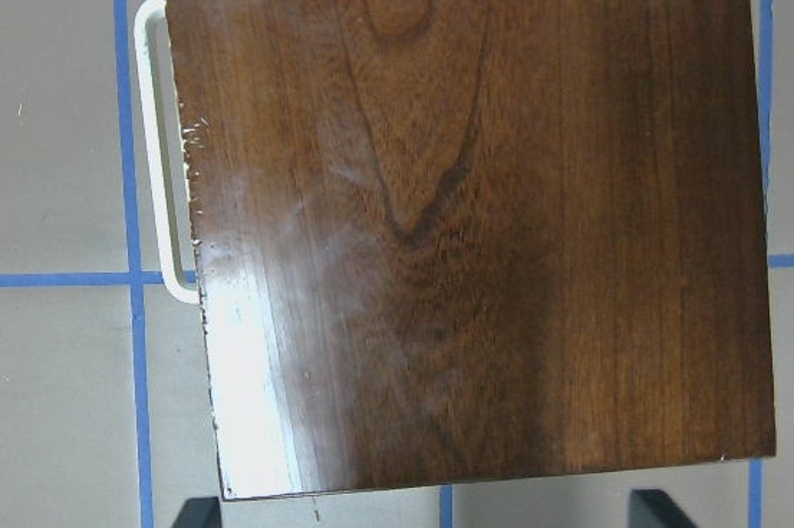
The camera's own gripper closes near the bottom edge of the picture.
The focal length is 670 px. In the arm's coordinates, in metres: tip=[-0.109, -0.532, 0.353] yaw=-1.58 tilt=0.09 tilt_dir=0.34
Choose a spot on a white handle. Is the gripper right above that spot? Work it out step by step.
White handle: at (151, 137)
Spot straight below the gripper: (408, 384)
Offset right in the image ≈ -0.148 m
Offset up in the image ≈ 0.132 m
Image right, in the arm's axes = (cos(yaw), sin(yaw)) = (cos(-1.58), sin(-1.58)) = (-0.009, -1.000)
Image up, in the arm's axes = (-sin(yaw), cos(yaw)) = (1.000, -0.009)
Move = offset right · image right + offset up · image up = -0.148 · (-0.009, -1.000) + 0.132 · (1.000, -0.009) = (0.133, 0.147) m
New position = tip + move = (-0.109, -0.532) + (0.133, 0.147) = (0.024, -0.385) m
Length of the move = √(0.133² + 0.147²) = 0.198 m
Lined up (within 0.02 m)? 0.198 ≥ 0.02, so no
